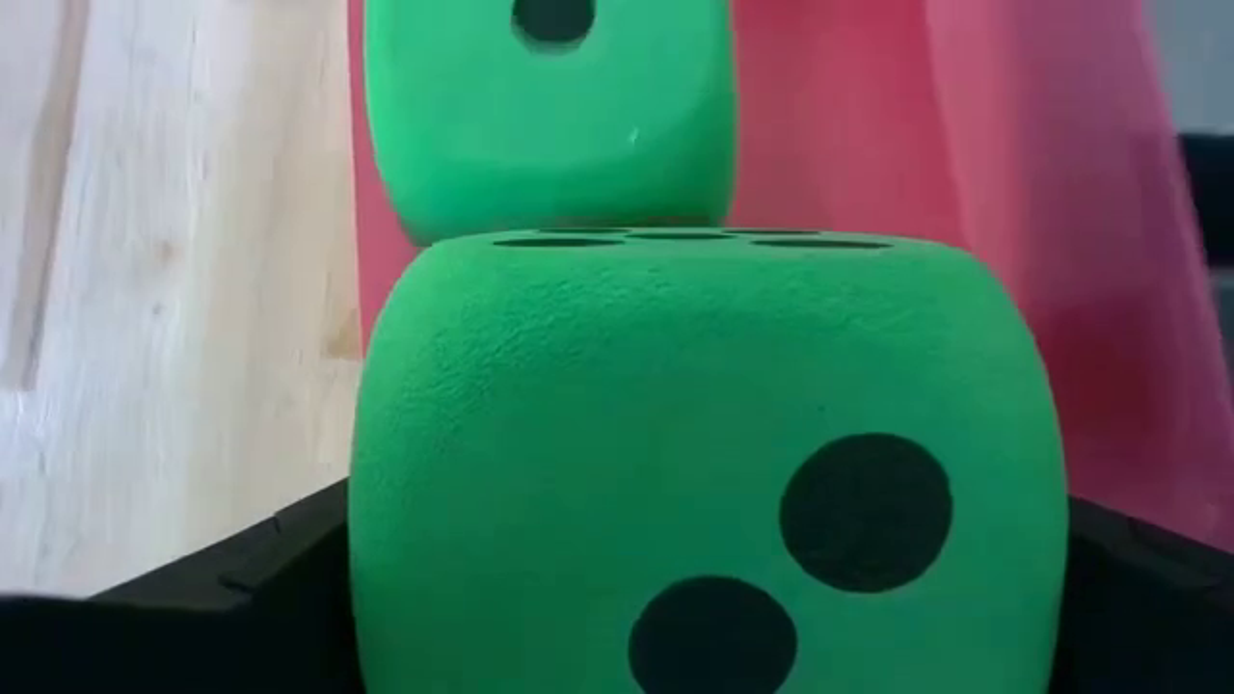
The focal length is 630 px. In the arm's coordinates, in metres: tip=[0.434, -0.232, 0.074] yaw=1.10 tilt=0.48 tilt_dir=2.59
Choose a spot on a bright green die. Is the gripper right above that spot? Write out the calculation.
Bright green die: at (704, 463)
Going straight down, the gripper lands at: (680, 461)
Offset right in the image ≈ -0.004 m
Offset up in the image ≈ 0.002 m
Image right, in the arm's axes = (cos(yaw), sin(yaw)) = (cos(1.10), sin(1.10)) = (0.454, 0.891)
Image up, in the arm's axes = (-sin(yaw), cos(yaw)) = (-0.891, 0.454)
Move = offset right × image right + offset up × image up = -0.004 × (0.454, 0.891) + 0.002 × (-0.891, 0.454) = (-0.004, -0.003) m
Target = tip + move = (0.434, -0.232) + (-0.004, -0.003) = (0.430, -0.235) m
Distance to move = √((-0.004)² + (-0.003)²) = 0.005 m
Lined up (within 0.02 m)? 0.005 < 0.02, so yes
